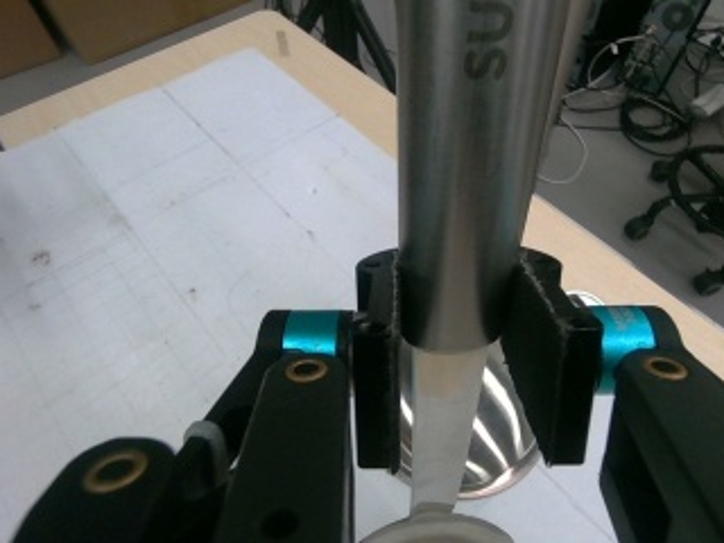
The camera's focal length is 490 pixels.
Measured from the camera, the point at 100,159 is 56.2 centimetres away.
The point at 707,39 has a depth from the camera of 163.0 centimetres.
Measured from the camera, the closer of the point at 148,32 and the point at 704,200 is the point at 704,200.
From where the picture was taken, the point at 636,225 is about 121.1 centimetres away.
In camera coordinates, the point at 164,107 has a depth of 60.8 centimetres.
A straight line from the point at 148,32 to the point at 636,225 would be 174.9 centimetres long.
